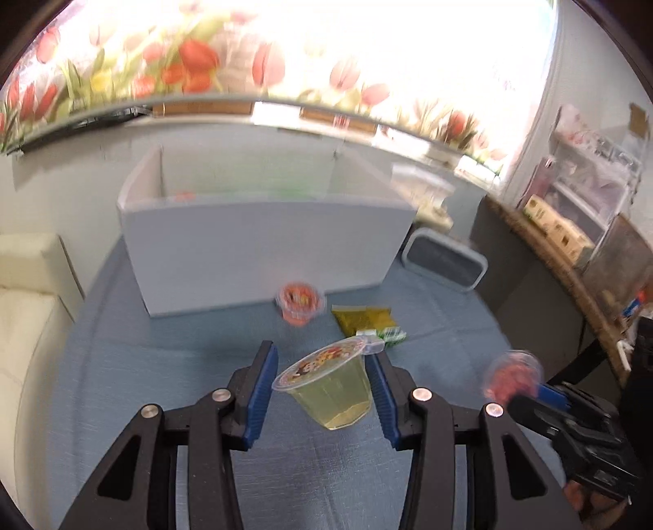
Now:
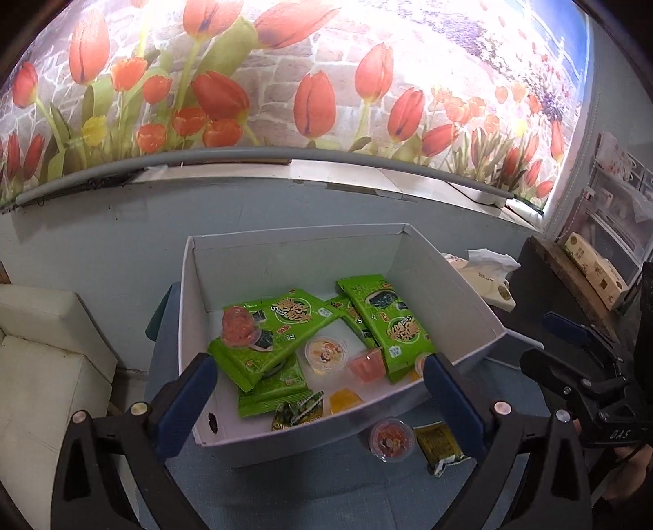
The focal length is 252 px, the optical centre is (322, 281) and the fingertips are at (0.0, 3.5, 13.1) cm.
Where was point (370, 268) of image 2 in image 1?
[310, 181]
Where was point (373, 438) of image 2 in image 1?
[280, 291]
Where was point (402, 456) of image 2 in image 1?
[309, 313]
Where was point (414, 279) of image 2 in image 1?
[345, 191]
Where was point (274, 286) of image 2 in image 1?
[223, 189]
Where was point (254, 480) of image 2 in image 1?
[172, 327]
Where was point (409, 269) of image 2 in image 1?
[341, 185]
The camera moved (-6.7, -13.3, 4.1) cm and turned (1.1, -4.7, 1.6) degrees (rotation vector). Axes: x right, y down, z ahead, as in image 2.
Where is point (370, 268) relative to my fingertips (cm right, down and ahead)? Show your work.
Match in image 1: (310, 181)
Lens distortion: small
With the camera's turn undone = (310, 181) rotated by (-1.1, 4.7, -1.6) degrees = (328, 187)
Parallax in y = 187 - 268 = -81 px
Pixels from centre = 187 - 281 = -94 px
Depth = (focal length · move down - pixels from centre · move ahead) / parallax = (252 · (-13.3) - (-94) · 4.1) / (-81) = (-3351.6 - (-385.4)) / (-81) = -2966.2 / (-81) = 36.6 cm
Right of the camera ≈ 7.1 cm
Down from the camera ≈ -2.0 cm
From the fingertips = (right, down, depth) - fingertips = (7.1, -2.0, 36.6) - (0.0, 3.5, 13.1) = (7.1, -5.5, 23.5) cm
Would closing now pinch that exact spot? no
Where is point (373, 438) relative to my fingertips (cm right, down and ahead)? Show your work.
Match in image 1: (280, 291)
Lens distortion: too large to triangulate
Depth ≈ 20.1 cm
Right of the camera ≈ 4.8 cm
Down from the camera ≈ 14.8 cm
From the fingertips = (right, down, depth) - fingertips = (4.8, 14.8, 20.1) - (0.0, 3.5, 13.1) = (4.8, 11.3, 7.0) cm
Would closing now pinch that exact spot? no
